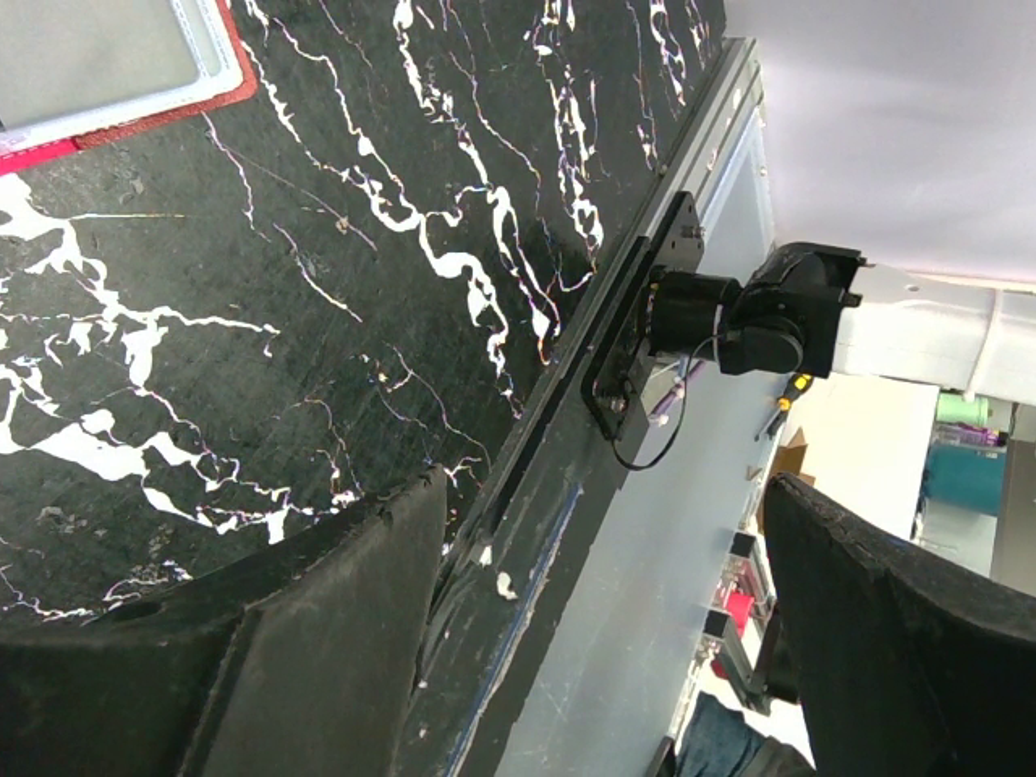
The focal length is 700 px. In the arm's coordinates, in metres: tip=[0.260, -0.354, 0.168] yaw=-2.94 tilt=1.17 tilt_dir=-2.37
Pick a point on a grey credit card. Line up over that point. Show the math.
Grey credit card: pixel (46, 60)
Going straight down, the gripper lands at: (158, 373)
Error right in the image: about -0.017 m
Error up in the image: about 0.085 m
Image right, in the arm's axes = (cos(yaw), sin(yaw)) = (cos(-2.94), sin(-2.94)) = (-0.980, -0.200)
Image up, in the arm's axes = (-sin(yaw), cos(yaw)) = (0.200, -0.980)
Move = error right * image right + error up * image up = -0.017 * (-0.980, -0.200) + 0.085 * (0.200, -0.980) = (0.034, -0.080) m
Goal = tip + move = (0.260, -0.354) + (0.034, -0.080) = (0.294, -0.434) m
Distance to move = sqrt(0.034^2 + (-0.080)^2) = 0.087 m
Lined up before the move (within 0.02 m)? 0.087 >= 0.02, so no
